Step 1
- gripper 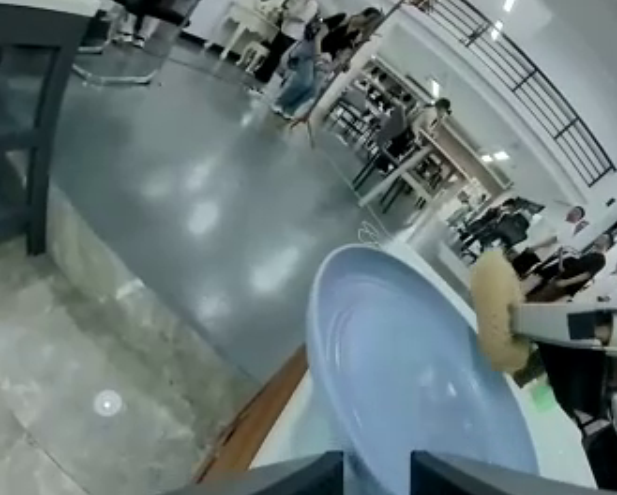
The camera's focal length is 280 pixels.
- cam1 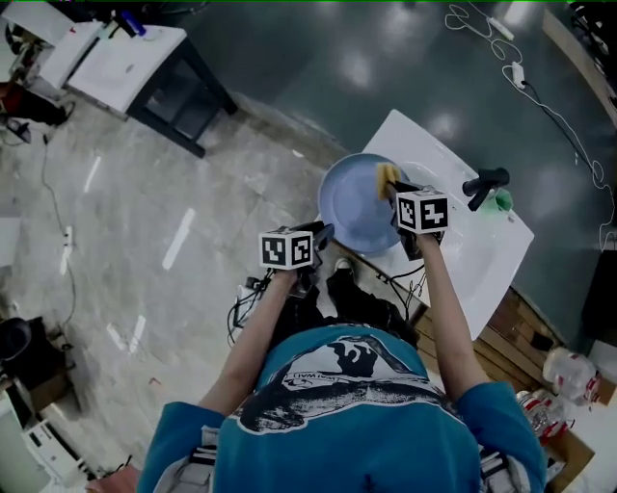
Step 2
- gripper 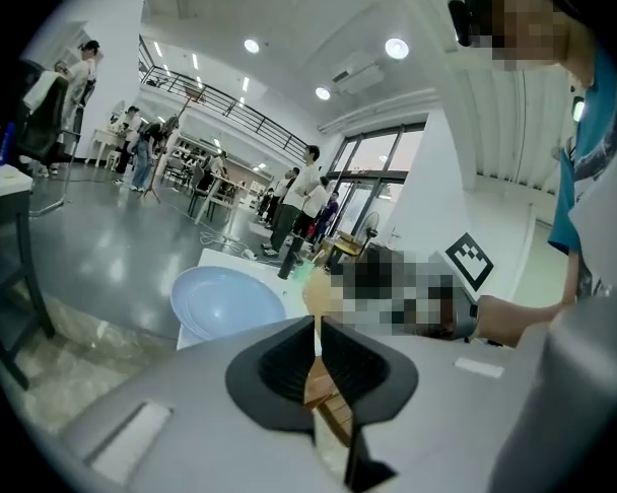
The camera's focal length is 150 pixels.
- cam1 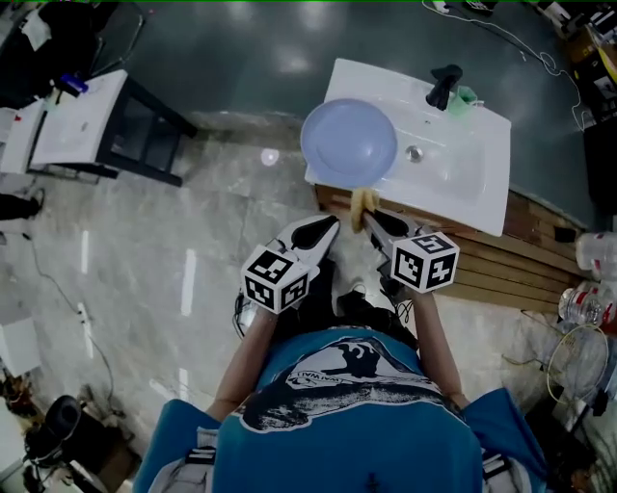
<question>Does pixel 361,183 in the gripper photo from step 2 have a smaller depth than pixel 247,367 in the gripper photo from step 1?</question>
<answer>no</answer>
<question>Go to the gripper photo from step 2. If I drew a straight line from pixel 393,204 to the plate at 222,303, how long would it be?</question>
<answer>about 11.5 feet</answer>
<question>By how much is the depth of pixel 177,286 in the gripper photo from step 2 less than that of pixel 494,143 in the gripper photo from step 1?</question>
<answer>13.7 feet</answer>
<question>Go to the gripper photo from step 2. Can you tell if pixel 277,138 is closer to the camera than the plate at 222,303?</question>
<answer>no</answer>
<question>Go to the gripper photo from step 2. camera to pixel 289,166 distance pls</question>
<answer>about 17.0 feet</answer>
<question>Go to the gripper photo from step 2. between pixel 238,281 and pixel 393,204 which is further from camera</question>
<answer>pixel 393,204</answer>
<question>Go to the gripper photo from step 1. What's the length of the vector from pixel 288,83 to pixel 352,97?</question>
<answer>about 6.8 feet</answer>
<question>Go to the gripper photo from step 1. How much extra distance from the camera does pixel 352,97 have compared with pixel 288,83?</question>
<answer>about 5.6 feet</answer>
